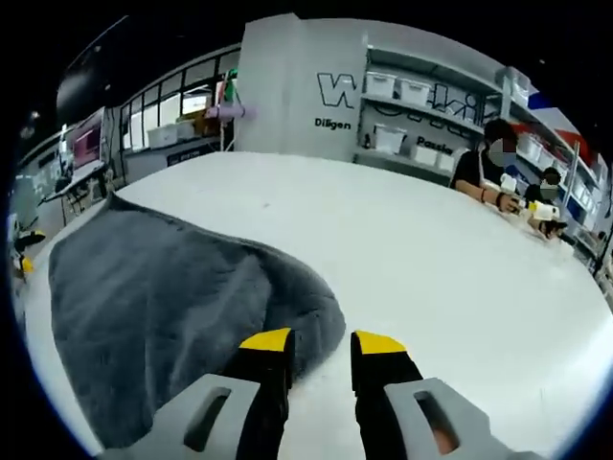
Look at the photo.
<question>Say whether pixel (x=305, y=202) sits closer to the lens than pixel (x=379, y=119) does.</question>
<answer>Yes</answer>
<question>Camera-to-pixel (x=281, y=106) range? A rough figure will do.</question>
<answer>~7 ft</answer>
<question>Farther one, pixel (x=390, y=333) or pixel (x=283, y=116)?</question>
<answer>Pixel (x=283, y=116)</answer>
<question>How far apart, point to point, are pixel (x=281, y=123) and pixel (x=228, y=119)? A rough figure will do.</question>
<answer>~2 ft</answer>
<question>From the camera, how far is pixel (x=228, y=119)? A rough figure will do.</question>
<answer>~6 ft</answer>
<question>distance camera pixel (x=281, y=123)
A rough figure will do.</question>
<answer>~7 ft</answer>
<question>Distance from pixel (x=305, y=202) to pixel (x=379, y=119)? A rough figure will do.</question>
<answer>~7 ft</answer>
